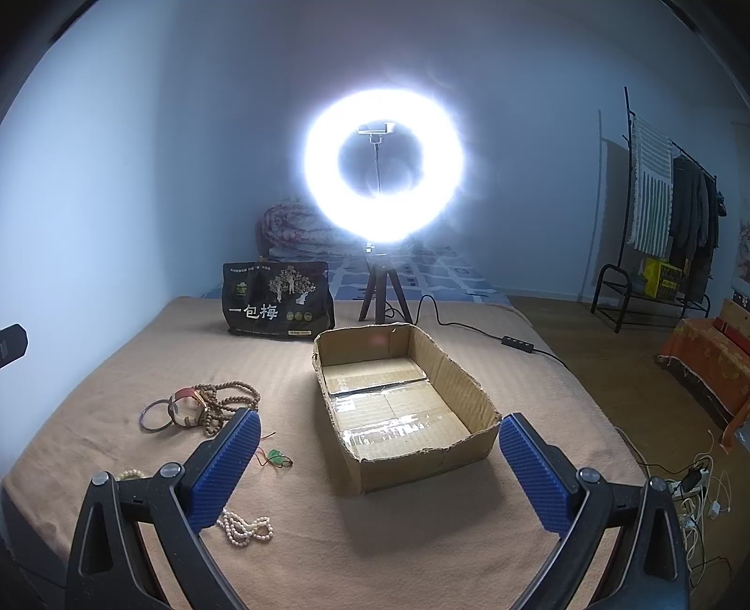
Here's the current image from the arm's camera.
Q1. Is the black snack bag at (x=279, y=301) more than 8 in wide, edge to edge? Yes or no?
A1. No

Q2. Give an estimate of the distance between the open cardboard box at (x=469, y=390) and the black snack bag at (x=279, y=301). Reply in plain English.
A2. The open cardboard box at (x=469, y=390) and the black snack bag at (x=279, y=301) are 15.4 in apart.

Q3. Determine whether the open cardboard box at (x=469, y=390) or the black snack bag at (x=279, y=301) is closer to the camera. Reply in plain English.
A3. When the open cardboard box at (x=469, y=390) and the black snack bag at (x=279, y=301) are compared by distance to the camera, the closer is the open cardboard box.

